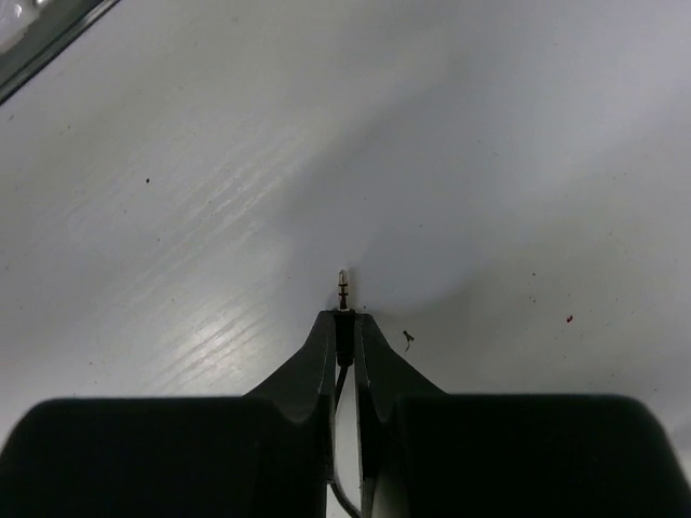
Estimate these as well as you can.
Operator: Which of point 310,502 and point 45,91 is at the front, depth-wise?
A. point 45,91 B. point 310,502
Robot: B. point 310,502
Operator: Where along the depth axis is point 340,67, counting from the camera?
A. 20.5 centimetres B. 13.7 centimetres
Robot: B. 13.7 centimetres
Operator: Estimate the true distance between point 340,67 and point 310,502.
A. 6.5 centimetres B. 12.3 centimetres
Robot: B. 12.3 centimetres
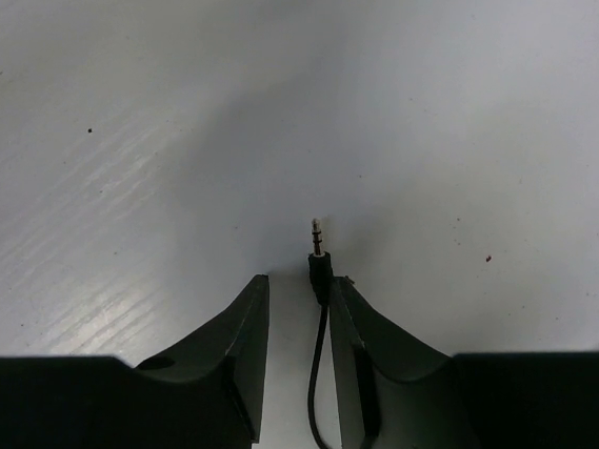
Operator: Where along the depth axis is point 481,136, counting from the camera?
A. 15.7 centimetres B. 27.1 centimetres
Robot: A. 15.7 centimetres
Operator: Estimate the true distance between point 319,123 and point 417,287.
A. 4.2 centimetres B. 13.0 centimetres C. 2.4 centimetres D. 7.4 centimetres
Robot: D. 7.4 centimetres
